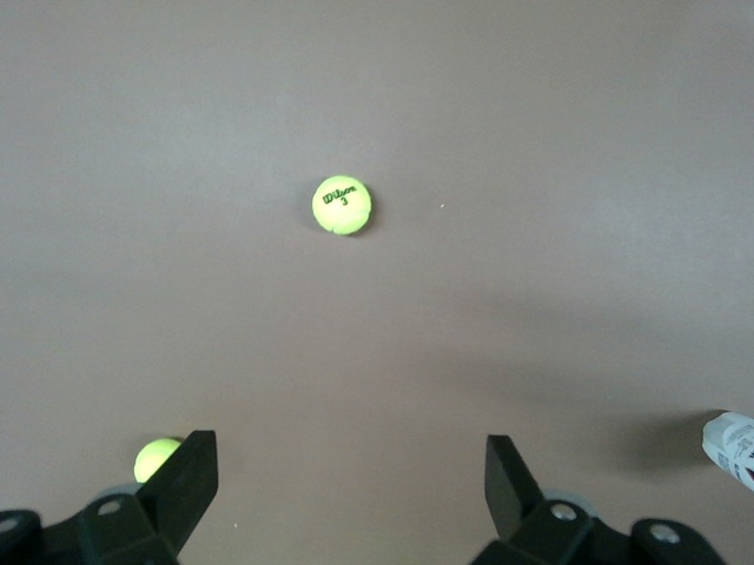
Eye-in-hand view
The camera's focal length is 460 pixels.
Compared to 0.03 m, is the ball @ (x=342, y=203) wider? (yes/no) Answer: Yes.
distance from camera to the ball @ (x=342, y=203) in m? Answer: 0.519 m.
